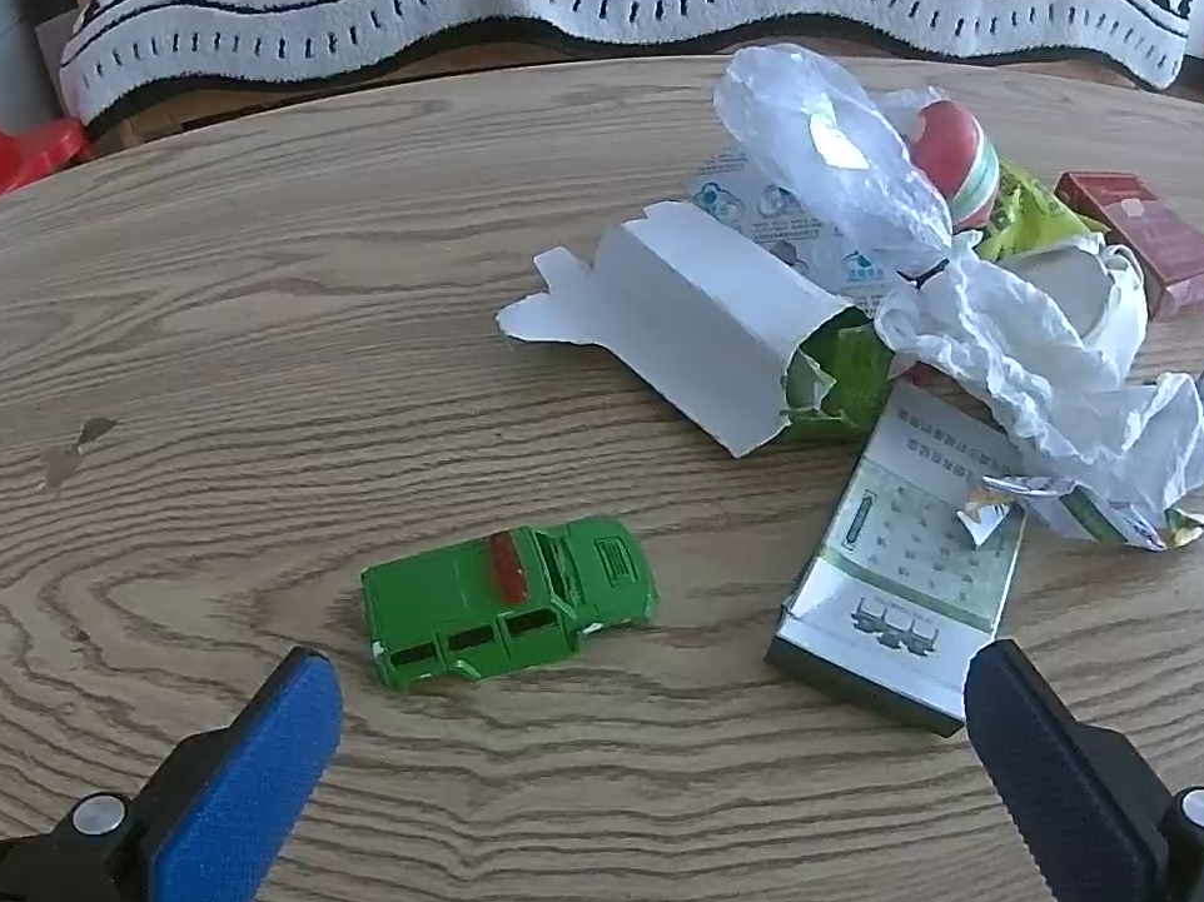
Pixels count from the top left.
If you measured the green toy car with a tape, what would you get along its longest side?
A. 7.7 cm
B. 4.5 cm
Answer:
A.
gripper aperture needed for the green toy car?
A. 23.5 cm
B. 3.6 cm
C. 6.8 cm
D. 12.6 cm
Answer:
B.
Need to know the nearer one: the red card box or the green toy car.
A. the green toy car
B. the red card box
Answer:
A.
